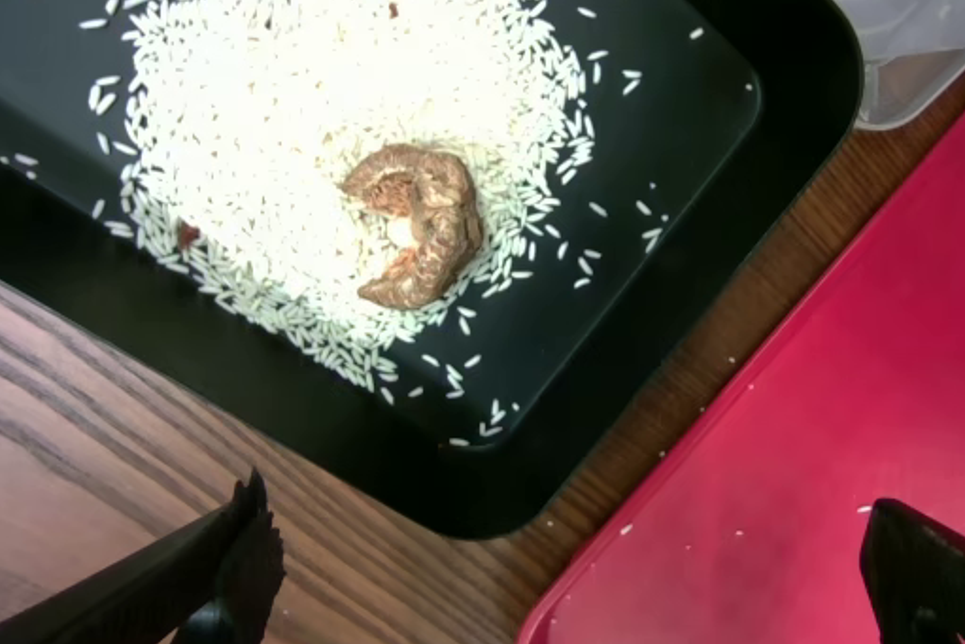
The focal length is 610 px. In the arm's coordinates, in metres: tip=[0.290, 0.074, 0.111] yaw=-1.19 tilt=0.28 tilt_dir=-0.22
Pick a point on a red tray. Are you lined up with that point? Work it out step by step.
Red tray: at (954, 388)
Going straight down, the gripper lands at: (511, 335)
Offset right in the image: about 0.180 m
Offset up in the image: about -0.028 m
Image right, in the arm's axes = (cos(yaw), sin(yaw)) = (cos(-1.19), sin(-1.19)) = (0.372, -0.928)
Image up, in the arm's axes = (-sin(yaw), cos(yaw)) = (0.928, 0.372)
Move = offset right * image right + offset up * image up = 0.180 * (0.372, -0.928) + (-0.028) * (0.928, 0.372) = (0.041, -0.177) m
Target = tip + move = (0.290, 0.074) + (0.041, -0.177) = (0.331, -0.103) m
Distance to move = sqrt(0.041^2 + (-0.177)^2) = 0.182 m
Lined up (within 0.02 m)? 0.182 >= 0.02, so no
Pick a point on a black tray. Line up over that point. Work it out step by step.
Black tray: at (731, 144)
Going straight down, the gripper lands at: (511, 335)
Offset right in the image: about 0.075 m
Offset up in the image: about 0.066 m
Image right, in the arm's axes = (cos(yaw), sin(yaw)) = (cos(-1.19), sin(-1.19)) = (0.372, -0.928)
Image up, in the arm's axes = (-sin(yaw), cos(yaw)) = (0.928, 0.372)
Move = offset right * image right + offset up * image up = 0.075 * (0.372, -0.928) + 0.066 * (0.928, 0.372) = (0.089, -0.045) m
Target = tip + move = (0.290, 0.074) + (0.089, -0.045) = (0.379, 0.029) m
Distance to move = sqrt(0.089^2 + (-0.045)^2) = 0.100 m
Lined up to begin with (within 0.02 m)? 0.100 >= 0.02, so no
